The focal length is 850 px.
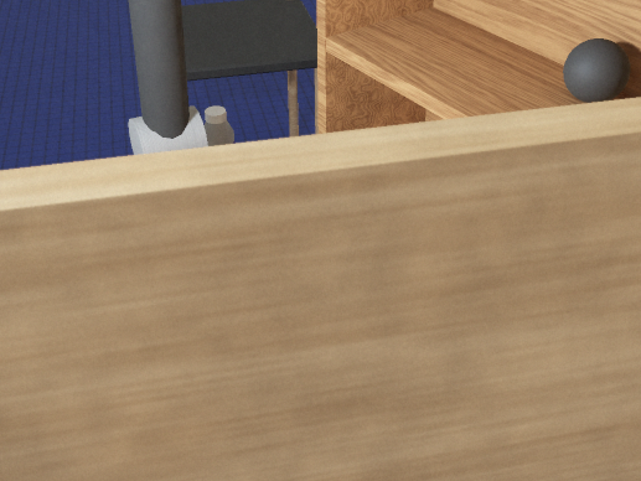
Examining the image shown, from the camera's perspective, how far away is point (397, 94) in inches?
45.67

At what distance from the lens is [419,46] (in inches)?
39.92

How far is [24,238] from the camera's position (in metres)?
0.218

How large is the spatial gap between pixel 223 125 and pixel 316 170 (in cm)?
99.2

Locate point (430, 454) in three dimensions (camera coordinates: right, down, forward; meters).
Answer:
(0.040, 0.077, 0.306)

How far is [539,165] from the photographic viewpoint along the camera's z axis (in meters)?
0.240

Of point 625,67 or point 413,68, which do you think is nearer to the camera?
point 625,67

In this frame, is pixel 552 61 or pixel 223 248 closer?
pixel 223 248

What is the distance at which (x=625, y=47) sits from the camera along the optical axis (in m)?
0.888

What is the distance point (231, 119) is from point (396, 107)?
1.605m

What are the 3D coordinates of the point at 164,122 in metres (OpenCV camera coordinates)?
(-0.198, -0.150, 1.073)

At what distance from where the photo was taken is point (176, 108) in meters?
1.066

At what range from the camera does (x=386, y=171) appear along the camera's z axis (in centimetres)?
23.0

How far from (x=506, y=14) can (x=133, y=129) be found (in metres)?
0.494

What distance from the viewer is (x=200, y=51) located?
2.023 m

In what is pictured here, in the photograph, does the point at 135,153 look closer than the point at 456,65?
No

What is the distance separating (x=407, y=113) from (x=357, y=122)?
0.088 meters

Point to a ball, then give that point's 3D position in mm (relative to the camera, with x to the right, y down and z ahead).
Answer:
(596, 71), at (277, -170, 845)
